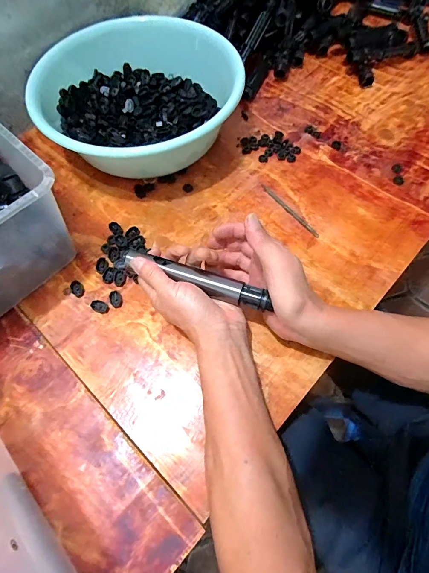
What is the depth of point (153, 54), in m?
0.45
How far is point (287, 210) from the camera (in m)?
0.47
